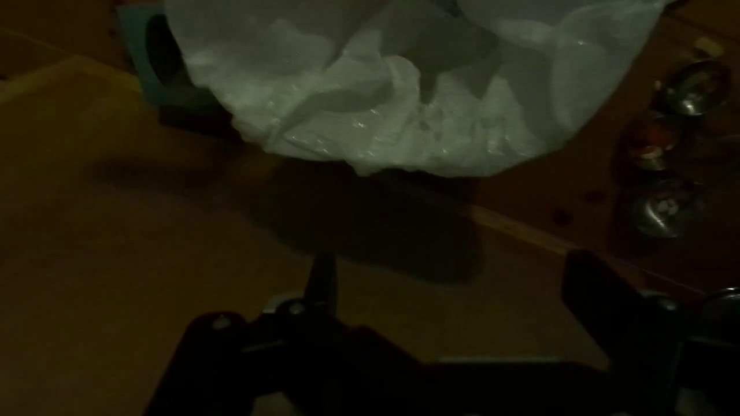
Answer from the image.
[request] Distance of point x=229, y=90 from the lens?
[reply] 10.6 inches
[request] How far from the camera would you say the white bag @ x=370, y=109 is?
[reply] 11.6 inches
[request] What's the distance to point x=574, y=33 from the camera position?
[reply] 9.2 inches
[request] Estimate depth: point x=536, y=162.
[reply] 22.9 inches
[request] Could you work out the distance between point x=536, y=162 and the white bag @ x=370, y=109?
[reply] 14.4 inches
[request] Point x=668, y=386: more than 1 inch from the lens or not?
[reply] yes
